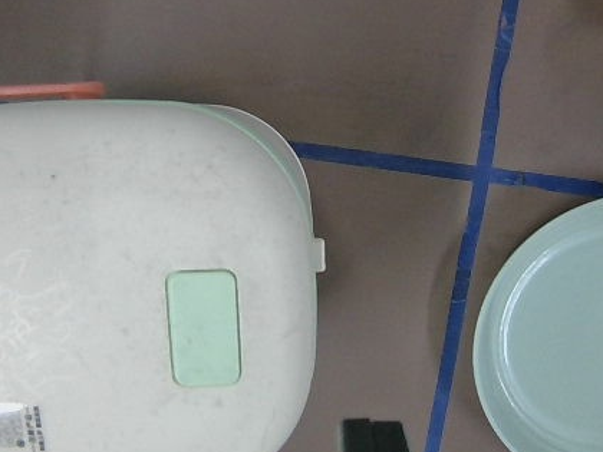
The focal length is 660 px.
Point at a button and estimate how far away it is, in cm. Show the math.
Position in the image: (206, 329)
Edge pixels: (201, 271), (206, 387)
Apparent size = √((206 − 201)² + (387 − 271)²) = 116 px
Physical size ≈ 4.5 cm
Depth = focal length × physical size / apparent size = 660 × 4.5 / 116 = 25.6 cm
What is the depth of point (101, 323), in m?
0.243
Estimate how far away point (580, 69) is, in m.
0.411
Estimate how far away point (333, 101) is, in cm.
41.6
